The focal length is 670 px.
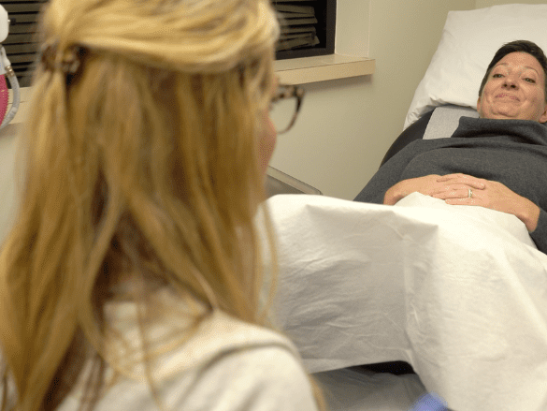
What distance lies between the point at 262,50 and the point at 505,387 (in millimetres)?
652

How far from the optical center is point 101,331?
513mm

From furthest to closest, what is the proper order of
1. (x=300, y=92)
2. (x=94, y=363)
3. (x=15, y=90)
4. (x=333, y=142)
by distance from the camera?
(x=333, y=142), (x=15, y=90), (x=300, y=92), (x=94, y=363)

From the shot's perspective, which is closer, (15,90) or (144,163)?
(144,163)

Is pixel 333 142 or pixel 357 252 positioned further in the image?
pixel 333 142

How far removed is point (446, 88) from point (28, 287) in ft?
5.76

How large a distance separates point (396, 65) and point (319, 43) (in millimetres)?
290

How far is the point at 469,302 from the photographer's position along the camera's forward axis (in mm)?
984

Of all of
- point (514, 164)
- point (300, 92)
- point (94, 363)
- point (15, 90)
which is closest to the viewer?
point (94, 363)

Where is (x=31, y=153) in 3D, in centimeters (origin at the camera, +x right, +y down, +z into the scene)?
(-20, -4, 55)

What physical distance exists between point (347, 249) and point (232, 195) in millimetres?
562

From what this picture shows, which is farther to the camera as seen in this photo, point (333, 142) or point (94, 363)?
point (333, 142)

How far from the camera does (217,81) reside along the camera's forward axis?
0.51 meters

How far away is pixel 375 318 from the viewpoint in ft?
3.69

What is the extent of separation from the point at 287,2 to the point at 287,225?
4.71 ft

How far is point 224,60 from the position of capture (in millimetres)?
498

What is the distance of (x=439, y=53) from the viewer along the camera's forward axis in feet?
7.14

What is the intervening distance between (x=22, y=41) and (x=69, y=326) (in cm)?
148

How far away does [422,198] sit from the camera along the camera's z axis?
140cm

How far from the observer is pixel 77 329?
52cm

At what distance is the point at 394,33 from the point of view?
2331 millimetres

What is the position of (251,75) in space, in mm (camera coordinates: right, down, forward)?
(-17, -103, 532)

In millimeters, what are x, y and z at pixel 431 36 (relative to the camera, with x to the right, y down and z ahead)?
(588, -626, 2475)
